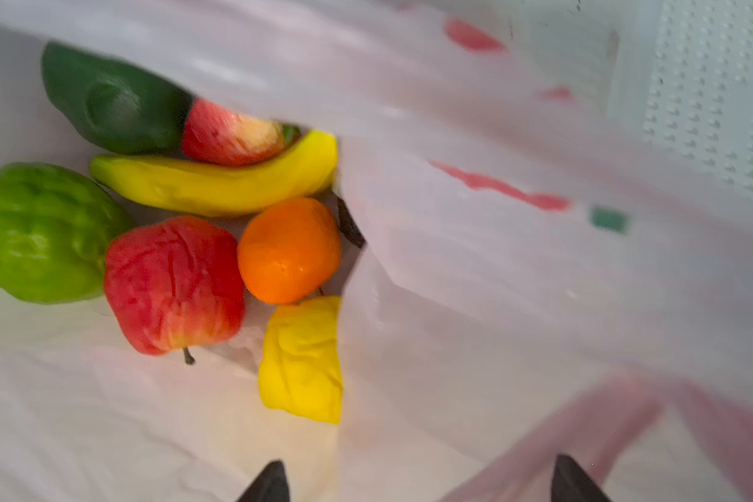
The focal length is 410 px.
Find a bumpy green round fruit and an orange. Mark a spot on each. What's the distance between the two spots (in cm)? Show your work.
Bumpy green round fruit: pixel (43, 223), depth ≈ 19.7 cm
Orange: pixel (289, 243), depth ≈ 21.0 cm
Gap across the image ≈ 11.6 cm
Depth gap = 21.0 − 19.7 = 1.3 cm
Total distance = √(gap across the image² + depth gap²) = √(11.6² + 1.3²) = 11.7 cm
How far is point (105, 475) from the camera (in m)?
0.252
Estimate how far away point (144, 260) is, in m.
0.199
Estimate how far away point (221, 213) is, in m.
0.234
